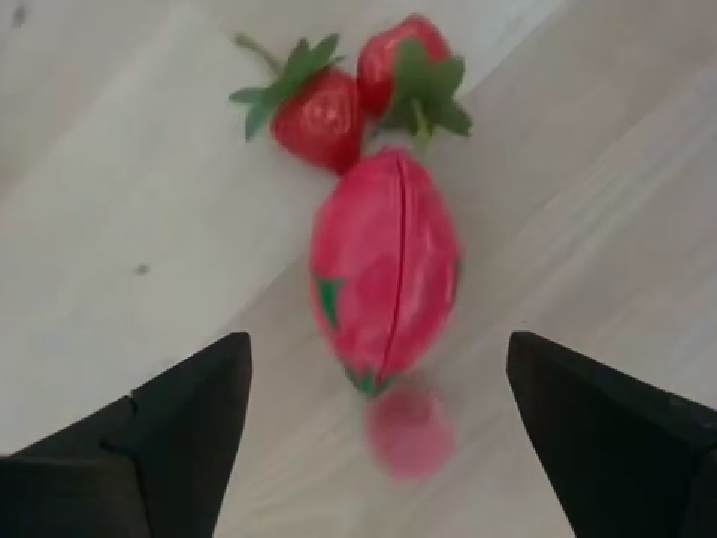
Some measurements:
[request] How far is the glossy red oval toy vegetable seen at x=384, y=269 away from the surface at x=82, y=341? (in mm) Just the number.
[reply] 127
[request] Distance, the surface at x=205, y=51 to the surface at x=184, y=295? (in mm) Just the number.
[reply] 88
[request] Of the surface at x=396, y=317 and the surface at x=184, y=295, which lies nearer to the camera?
[reply] surface at x=396, y=317
[request] Quick check: how far is the surface at x=287, y=112 from the surface at x=643, y=105? (in mm) Just the number.
[reply] 121
